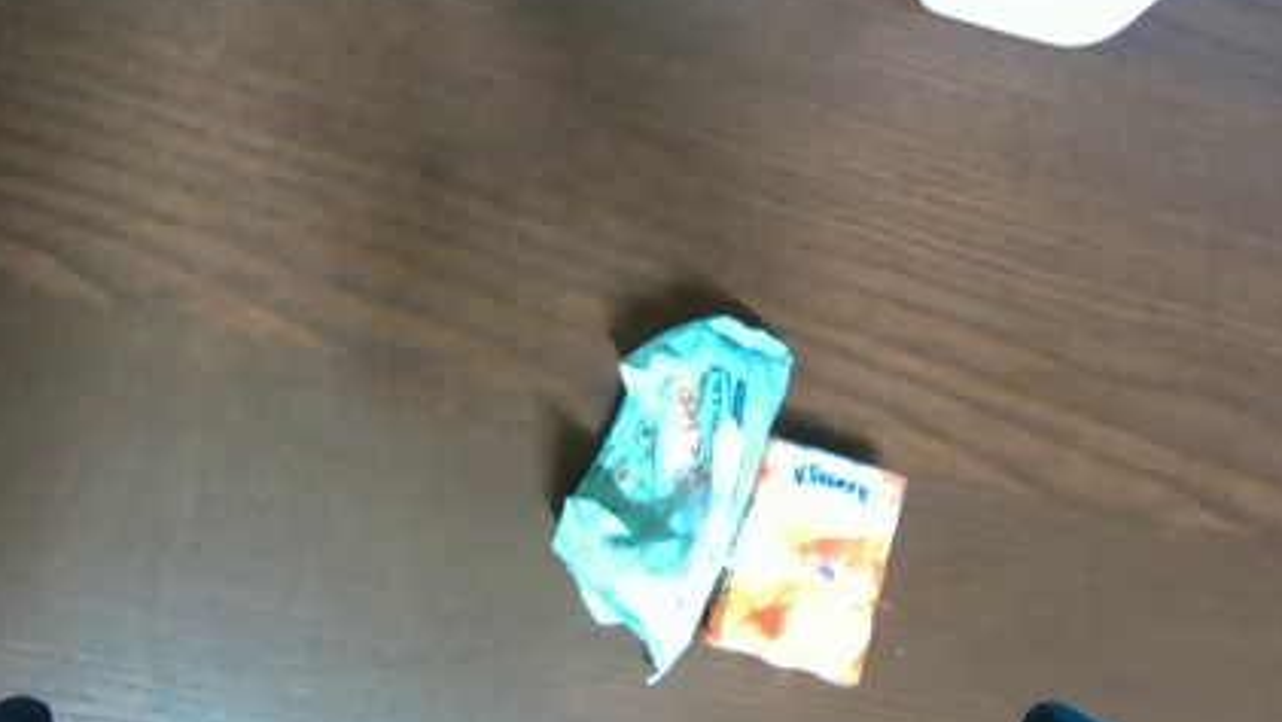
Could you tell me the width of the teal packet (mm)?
48 millimeters.
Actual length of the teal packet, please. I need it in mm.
109 millimeters.
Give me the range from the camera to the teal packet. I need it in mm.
314 millimeters.
